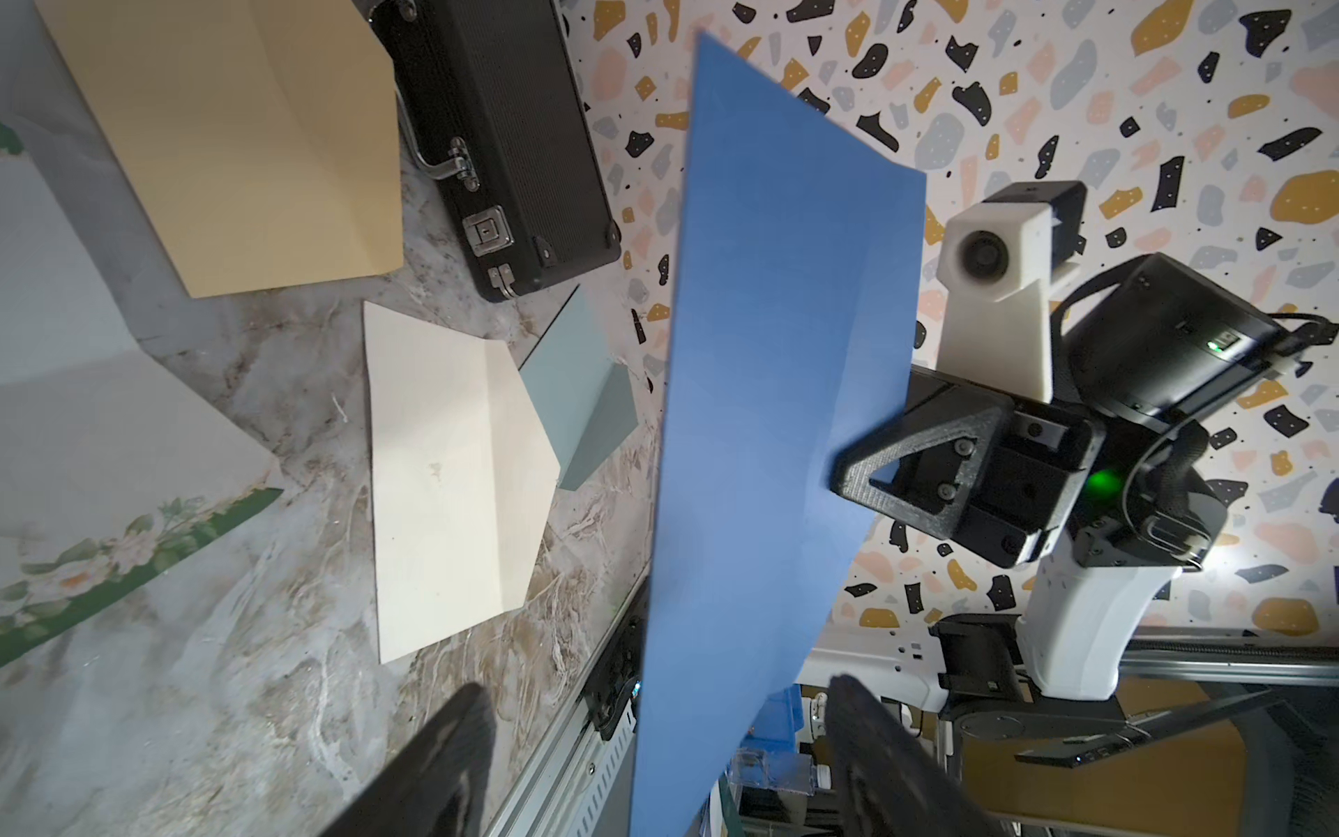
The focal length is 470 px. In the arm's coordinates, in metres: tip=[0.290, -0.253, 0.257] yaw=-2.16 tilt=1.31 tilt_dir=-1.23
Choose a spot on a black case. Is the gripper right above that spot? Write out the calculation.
Black case: pixel (507, 144)
Going straight down, the gripper lands at: (98, 682)
Offset right in the image ≈ 0.080 m
Offset up in the image ≈ 0.350 m
Image right, in the arm's axes = (cos(yaw), sin(yaw)) = (cos(-2.16), sin(-2.16)) = (-0.556, -0.831)
Image up, in the arm's axes = (-sin(yaw), cos(yaw)) = (0.831, -0.556)
Move = offset right × image right + offset up × image up = 0.080 × (-0.556, -0.831) + 0.350 × (0.831, -0.556) = (0.246, -0.261) m
Target = tip + move = (0.290, -0.253) + (0.246, -0.261) = (0.536, -0.514) m
Distance to move = √(0.246² + (-0.261)²) = 0.359 m
Lined up (within 0.02 m)? 0.359 ≥ 0.02, so no
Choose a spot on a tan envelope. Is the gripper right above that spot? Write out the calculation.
Tan envelope: pixel (238, 144)
Going straight down, the gripper lands at: (98, 682)
Offset right in the image ≈ -0.033 m (measured in the arm's xy plane; from this camera angle, the point appears right of the landing spot)
Offset up in the image ≈ 0.242 m
Image right, in the arm's axes = (cos(yaw), sin(yaw)) = (cos(-2.16), sin(-2.16)) = (-0.556, -0.831)
Image up, in the arm's axes = (-sin(yaw), cos(yaw)) = (0.831, -0.556)
Move = offset right × image right + offset up × image up = -0.033 × (-0.556, -0.831) + 0.242 × (0.831, -0.556) = (0.219, -0.107) m
Target = tip + move = (0.290, -0.253) + (0.219, -0.107) = (0.509, -0.360) m
Distance to move = √(0.219² + (-0.107)²) = 0.244 m
Lined up (within 0.02 m)? 0.244 ≥ 0.02, so no
